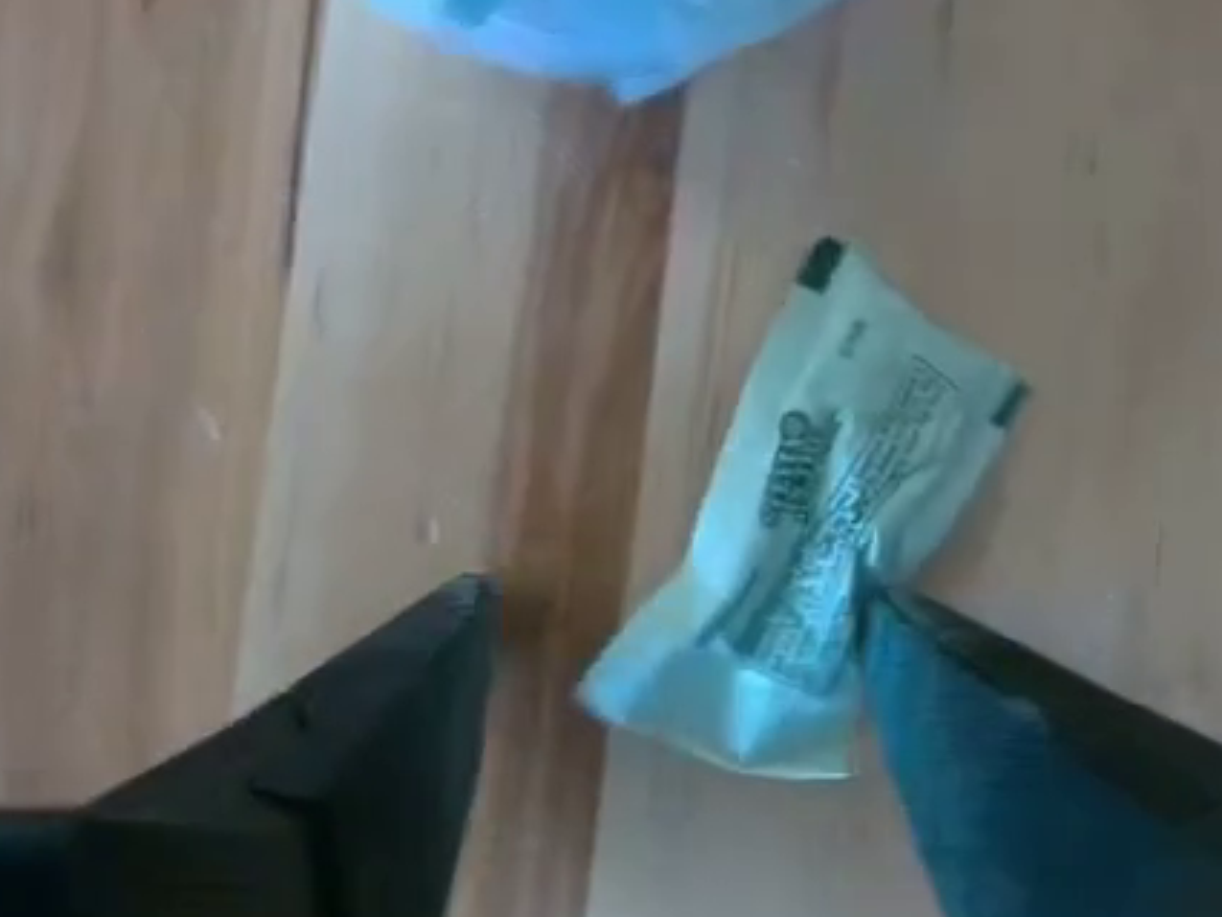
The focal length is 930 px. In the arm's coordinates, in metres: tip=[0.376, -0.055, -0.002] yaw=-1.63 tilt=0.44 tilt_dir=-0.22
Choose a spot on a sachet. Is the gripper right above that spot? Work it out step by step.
Sachet: pixel (731, 699)
Where the gripper would land: (694, 635)
Gap right in the image ~ 0.003 m
Gap up in the image ~ -0.007 m
Image right, in the arm's axes = (cos(yaw), sin(yaw)) = (cos(-1.63), sin(-1.63)) = (-0.059, -0.998)
Image up, in the arm's axes = (-sin(yaw), cos(yaw)) = (0.998, -0.059)
Move = gap right * image right + gap up * image up = 0.003 * (-0.059, -0.998) + (-0.007) * (0.998, -0.059) = (-0.007, -0.003) m
Goal = tip + move = (0.376, -0.055) + (-0.007, -0.003) = (0.369, -0.058) m
Distance to move = sqrt((-0.007)**2 + (-0.003)**2) = 0.008 m
Lined up (within 0.02 m)? 0.008 < 0.02, so yes
